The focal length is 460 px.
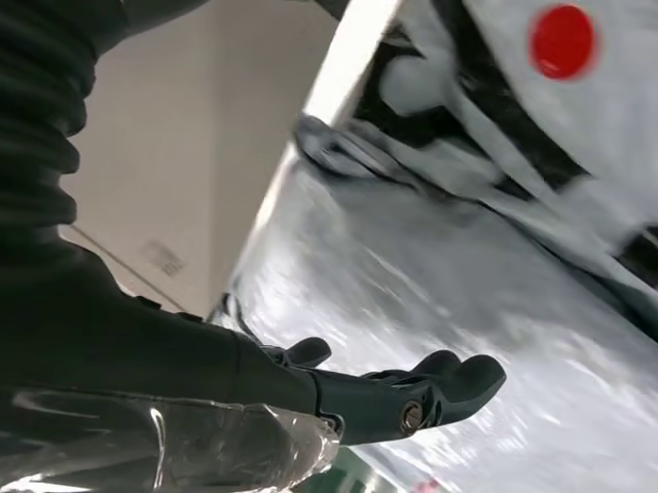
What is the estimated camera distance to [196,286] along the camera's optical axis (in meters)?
0.73

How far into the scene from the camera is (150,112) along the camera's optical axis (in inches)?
32.21

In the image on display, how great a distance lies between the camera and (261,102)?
2.921 ft

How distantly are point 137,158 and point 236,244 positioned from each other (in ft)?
0.71

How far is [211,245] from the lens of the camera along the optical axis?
764 mm

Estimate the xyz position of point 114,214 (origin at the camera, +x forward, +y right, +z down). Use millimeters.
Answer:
(740, -330, -50)

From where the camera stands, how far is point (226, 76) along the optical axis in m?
0.89

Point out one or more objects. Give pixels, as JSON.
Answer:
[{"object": "shiny grey parcel", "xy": [511, 339]}]

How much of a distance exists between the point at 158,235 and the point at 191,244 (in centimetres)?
5.1

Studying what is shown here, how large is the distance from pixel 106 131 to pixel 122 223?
0.543 feet

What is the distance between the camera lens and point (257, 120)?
2.866 feet

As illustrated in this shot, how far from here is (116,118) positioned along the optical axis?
0.80 meters

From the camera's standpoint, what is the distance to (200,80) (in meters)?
0.87

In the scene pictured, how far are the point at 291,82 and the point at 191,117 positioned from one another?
0.22 meters

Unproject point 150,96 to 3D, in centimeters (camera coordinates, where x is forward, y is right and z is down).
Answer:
(82.8, -31.0, -26.4)
